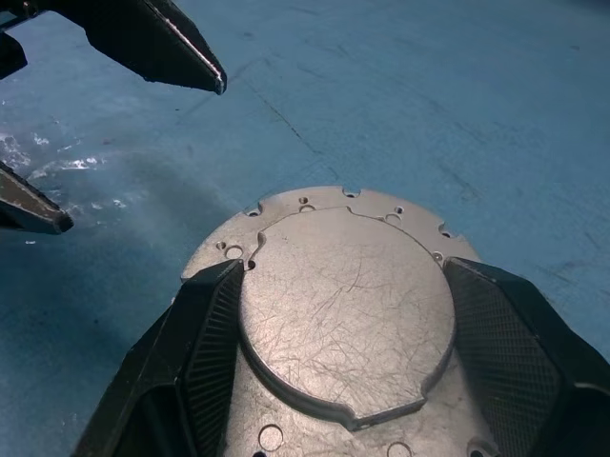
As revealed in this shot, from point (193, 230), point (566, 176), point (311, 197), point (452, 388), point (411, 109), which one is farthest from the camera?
point (411, 109)

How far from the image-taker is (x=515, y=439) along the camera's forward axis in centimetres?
7.0

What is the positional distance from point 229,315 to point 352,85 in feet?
0.642

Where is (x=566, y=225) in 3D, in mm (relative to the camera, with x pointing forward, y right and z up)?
(172, 123, 2)

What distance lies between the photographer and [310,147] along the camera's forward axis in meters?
0.200

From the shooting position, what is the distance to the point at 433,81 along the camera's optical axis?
24.5cm

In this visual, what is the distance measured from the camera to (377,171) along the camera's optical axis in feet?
0.624

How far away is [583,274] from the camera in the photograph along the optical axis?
0.508 ft

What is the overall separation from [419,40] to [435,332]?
25.9cm

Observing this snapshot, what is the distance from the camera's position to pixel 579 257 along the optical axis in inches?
6.32

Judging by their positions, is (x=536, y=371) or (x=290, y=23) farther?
(x=290, y=23)

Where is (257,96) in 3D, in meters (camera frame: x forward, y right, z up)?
(0.227, -0.026, 0.081)

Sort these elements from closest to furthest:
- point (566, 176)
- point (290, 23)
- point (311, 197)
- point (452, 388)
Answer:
point (452, 388) < point (311, 197) < point (566, 176) < point (290, 23)

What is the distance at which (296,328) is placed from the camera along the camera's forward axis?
0.089 meters

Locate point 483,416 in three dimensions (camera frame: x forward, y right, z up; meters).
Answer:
(0.082, 0.040, -0.041)

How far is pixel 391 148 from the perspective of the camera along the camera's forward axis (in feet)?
0.663

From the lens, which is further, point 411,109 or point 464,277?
point 411,109

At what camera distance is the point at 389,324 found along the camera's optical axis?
0.296ft

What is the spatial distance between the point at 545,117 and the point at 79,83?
0.285m

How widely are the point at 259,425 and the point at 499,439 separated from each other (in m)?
0.049

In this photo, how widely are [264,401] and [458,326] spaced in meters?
0.051

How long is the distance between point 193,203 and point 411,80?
166 mm

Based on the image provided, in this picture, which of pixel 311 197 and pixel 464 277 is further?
pixel 311 197
